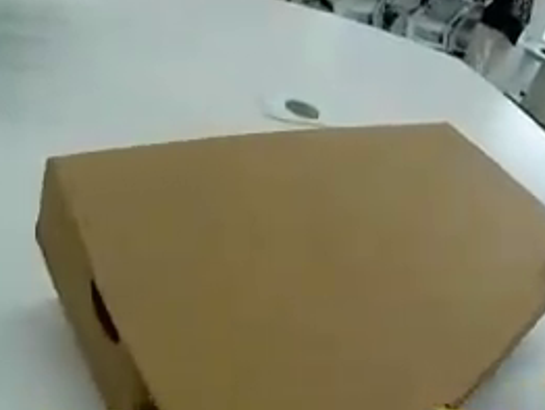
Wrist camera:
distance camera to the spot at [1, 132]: 303 mm.
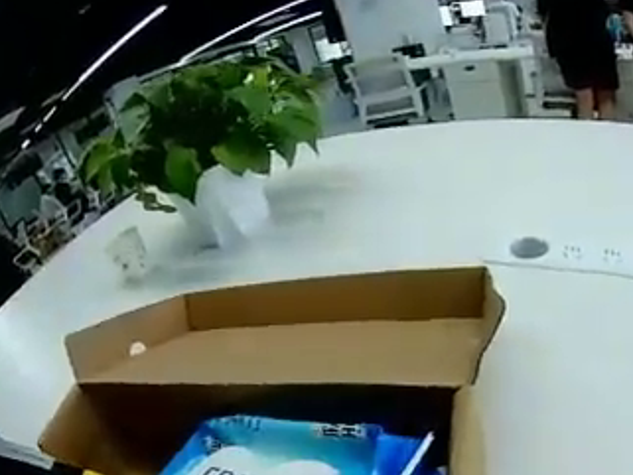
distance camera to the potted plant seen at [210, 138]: 568 mm.
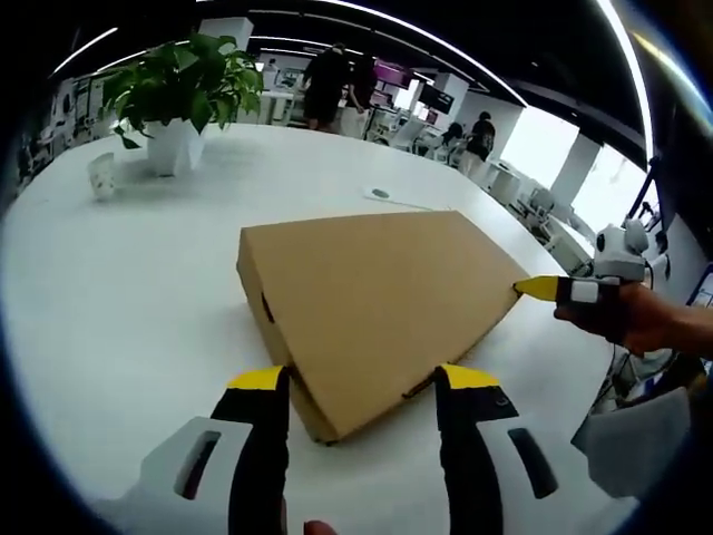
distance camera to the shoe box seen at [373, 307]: 139 mm.
